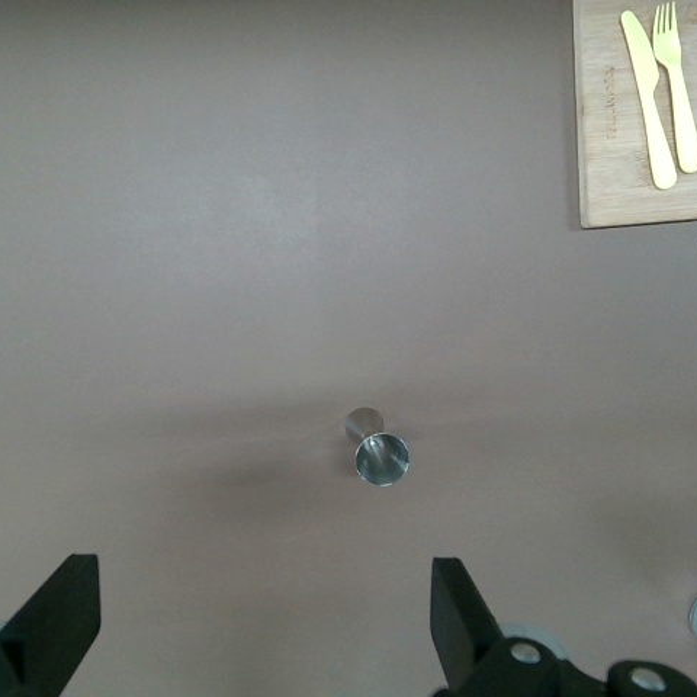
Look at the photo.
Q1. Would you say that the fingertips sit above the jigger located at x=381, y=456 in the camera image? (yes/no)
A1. no

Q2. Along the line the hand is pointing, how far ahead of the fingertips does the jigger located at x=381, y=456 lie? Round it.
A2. 33 centimeters

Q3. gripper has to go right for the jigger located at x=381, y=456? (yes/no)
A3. yes

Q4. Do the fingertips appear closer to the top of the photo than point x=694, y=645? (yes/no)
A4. yes

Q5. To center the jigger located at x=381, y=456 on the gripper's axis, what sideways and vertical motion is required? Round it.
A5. right: 8 centimeters, down: 6 centimeters

